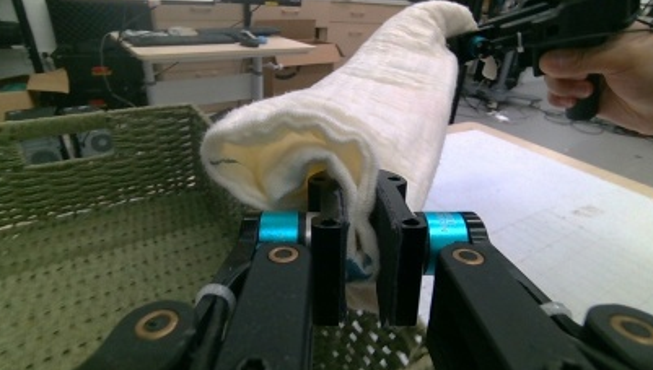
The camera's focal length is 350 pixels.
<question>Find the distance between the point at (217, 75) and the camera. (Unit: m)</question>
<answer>1.962m.</answer>
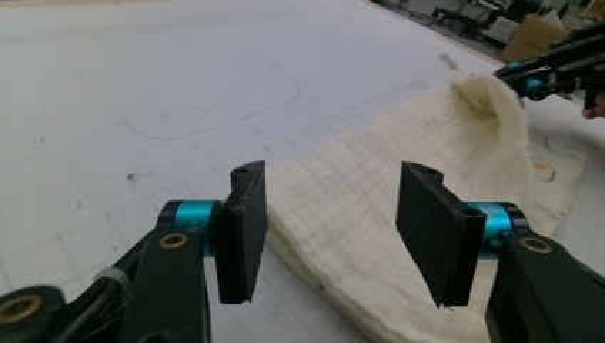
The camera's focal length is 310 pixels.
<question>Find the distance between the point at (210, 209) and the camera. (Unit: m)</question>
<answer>0.080m.</answer>
